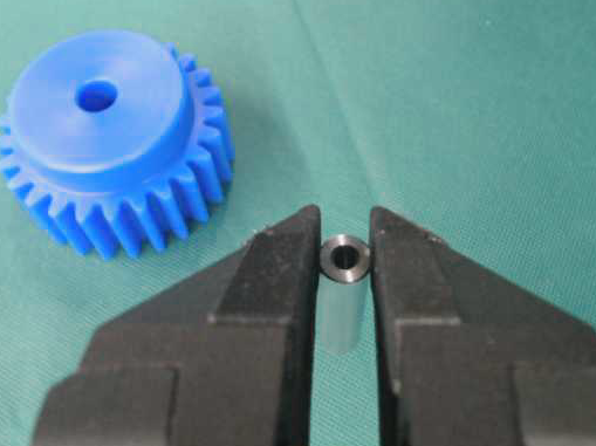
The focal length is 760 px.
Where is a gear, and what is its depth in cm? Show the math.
Position in the image: (115, 148)
Opposite edges: (31, 213), (205, 69)
Apparent span = √((205 - 31)² + (213 - 69)²) = 226 px
Actual span ≈ 7.8 cm
Distance = focal length · actual span / apparent span = 760 · 7.8 / 226 = 26.2 cm
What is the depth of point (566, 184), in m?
0.28
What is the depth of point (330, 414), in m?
0.24
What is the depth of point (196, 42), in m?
0.32
